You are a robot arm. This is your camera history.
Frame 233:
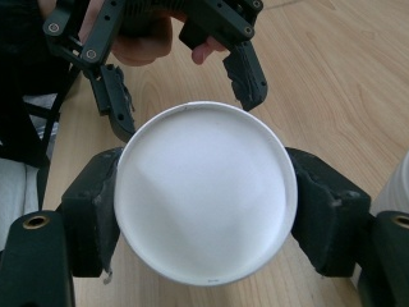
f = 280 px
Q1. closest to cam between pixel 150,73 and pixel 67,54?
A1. It looks like pixel 67,54 is nearer.

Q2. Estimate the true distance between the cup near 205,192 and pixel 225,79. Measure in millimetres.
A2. Approximately 287 mm.

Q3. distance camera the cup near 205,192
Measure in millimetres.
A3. Roughly 81 mm from the viewpoint.

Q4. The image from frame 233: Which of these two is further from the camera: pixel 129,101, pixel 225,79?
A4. That would be pixel 225,79.

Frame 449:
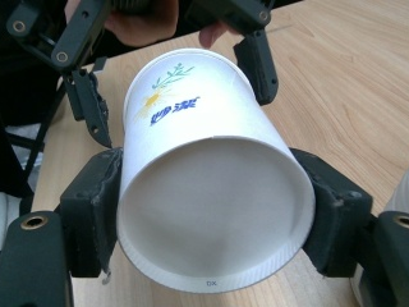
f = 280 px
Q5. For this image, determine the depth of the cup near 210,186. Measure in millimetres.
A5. Around 71 mm.

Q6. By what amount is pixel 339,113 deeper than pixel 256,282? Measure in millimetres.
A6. by 227 mm

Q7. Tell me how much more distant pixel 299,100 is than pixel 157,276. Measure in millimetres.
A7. Roughly 253 mm.

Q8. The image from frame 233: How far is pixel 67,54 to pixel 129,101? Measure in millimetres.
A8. Around 43 mm, point to point.

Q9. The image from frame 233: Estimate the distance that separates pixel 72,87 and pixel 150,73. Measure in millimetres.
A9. My estimate is 123 mm.

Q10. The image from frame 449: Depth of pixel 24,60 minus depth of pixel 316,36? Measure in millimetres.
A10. Roughly -107 mm.

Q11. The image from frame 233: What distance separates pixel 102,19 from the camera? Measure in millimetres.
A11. Maybe 146 mm.

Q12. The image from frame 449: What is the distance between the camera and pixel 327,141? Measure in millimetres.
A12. 282 mm, roughly.

